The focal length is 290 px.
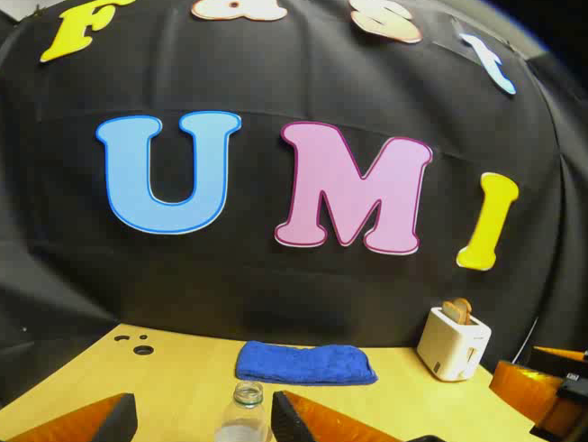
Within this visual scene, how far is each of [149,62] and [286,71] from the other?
0.328m

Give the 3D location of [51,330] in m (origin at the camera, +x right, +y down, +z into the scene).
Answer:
(-0.697, 0.354, 0.563)

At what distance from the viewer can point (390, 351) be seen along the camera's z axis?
0.764 meters

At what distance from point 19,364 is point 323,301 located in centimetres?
91.7

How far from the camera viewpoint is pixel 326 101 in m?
0.625

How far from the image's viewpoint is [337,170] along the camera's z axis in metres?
0.645

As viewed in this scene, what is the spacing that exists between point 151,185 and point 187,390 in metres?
0.528

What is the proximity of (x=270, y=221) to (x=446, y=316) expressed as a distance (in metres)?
0.586

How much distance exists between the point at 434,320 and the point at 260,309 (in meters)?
0.513

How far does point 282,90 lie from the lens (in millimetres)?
609

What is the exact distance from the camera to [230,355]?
646mm

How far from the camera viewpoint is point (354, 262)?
695 mm

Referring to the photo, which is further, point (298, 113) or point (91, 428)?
point (298, 113)

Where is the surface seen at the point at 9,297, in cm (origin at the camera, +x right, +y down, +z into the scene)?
(-77.0, 21.3, 47.4)

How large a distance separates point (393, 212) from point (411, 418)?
1.721ft

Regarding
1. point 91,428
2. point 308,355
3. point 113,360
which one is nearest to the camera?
point 91,428

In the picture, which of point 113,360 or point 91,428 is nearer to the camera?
point 91,428

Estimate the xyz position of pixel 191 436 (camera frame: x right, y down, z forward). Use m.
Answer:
(-0.144, 0.410, 0.335)

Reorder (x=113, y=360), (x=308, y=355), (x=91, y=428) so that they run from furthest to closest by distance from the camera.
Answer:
(x=308, y=355), (x=113, y=360), (x=91, y=428)

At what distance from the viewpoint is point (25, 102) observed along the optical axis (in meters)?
0.501

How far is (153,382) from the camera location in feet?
1.526

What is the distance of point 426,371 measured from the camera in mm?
647

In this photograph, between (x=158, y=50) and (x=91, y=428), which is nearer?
(x=91, y=428)
